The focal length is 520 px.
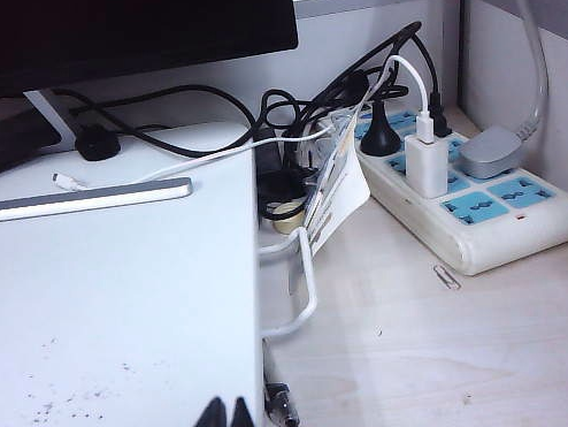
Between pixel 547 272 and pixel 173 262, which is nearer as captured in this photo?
pixel 173 262

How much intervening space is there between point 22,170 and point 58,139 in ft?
0.14

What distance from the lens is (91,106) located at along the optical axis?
53.2cm

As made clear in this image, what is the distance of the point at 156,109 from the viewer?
0.59m

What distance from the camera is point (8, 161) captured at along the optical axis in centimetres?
49.1

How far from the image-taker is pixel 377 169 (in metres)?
0.46

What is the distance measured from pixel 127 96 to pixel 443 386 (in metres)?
0.44

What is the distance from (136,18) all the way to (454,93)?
0.39 m

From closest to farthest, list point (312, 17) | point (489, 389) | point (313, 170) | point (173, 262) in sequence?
point (489, 389), point (173, 262), point (313, 170), point (312, 17)

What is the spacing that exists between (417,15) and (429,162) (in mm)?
257

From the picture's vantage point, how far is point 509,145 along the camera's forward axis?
41.7 cm

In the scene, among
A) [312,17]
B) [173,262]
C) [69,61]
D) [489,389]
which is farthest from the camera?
[312,17]

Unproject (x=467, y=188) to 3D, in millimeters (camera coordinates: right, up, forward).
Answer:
(143, 20, 411)

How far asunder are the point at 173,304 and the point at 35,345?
0.244 feet

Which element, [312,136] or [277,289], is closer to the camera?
[277,289]

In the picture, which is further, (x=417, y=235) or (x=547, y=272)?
(x=417, y=235)

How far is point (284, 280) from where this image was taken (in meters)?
0.39

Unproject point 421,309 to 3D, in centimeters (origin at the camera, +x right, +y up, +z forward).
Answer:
(9.2, -6.4, 35.2)

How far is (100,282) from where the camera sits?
0.32 m

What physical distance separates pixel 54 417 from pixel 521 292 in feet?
0.94

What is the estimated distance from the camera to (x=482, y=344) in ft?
1.05

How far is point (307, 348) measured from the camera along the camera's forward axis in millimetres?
335

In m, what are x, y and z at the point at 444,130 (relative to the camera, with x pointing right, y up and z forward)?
(0.135, 0.070, 0.442)
